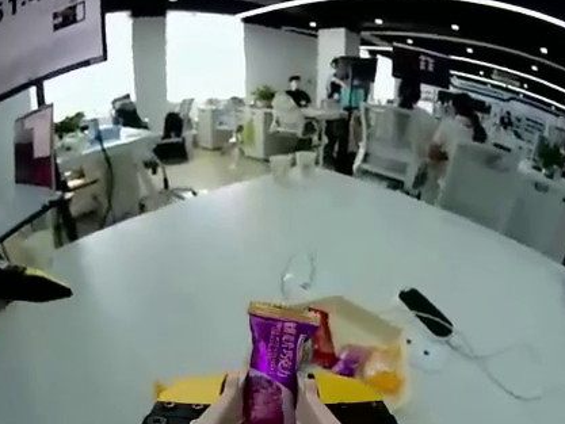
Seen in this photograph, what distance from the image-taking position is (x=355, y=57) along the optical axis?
3322 mm

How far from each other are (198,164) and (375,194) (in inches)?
134.05

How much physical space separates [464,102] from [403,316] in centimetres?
184.2

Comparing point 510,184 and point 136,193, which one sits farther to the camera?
point 136,193

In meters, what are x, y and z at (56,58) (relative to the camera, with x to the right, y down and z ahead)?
(-0.507, -0.373, 0.433)

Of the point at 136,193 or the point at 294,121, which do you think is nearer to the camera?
the point at 136,193

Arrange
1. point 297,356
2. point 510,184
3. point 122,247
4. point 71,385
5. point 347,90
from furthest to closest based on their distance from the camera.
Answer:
point 347,90 > point 510,184 > point 122,247 > point 71,385 > point 297,356

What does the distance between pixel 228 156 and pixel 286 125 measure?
1243 mm

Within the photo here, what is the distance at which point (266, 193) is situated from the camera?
86.7 centimetres

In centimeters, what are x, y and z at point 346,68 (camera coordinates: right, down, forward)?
(87.7, -198.2, 351.9)

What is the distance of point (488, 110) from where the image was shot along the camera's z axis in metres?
4.480

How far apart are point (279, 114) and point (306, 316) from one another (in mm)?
3502

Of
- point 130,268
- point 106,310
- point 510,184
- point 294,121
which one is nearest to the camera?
point 106,310

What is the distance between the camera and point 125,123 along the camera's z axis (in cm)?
370.8

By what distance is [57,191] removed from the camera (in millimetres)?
583

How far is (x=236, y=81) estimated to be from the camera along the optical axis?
5.149 meters

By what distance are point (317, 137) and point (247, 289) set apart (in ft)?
11.887

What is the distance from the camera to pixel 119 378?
280 mm

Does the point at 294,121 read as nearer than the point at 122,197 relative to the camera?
No

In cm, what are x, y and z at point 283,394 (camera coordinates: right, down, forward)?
(0.1, 7.7, 10.4)

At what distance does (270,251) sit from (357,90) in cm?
357.8

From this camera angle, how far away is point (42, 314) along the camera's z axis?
0.349 m

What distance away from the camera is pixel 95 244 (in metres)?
0.570
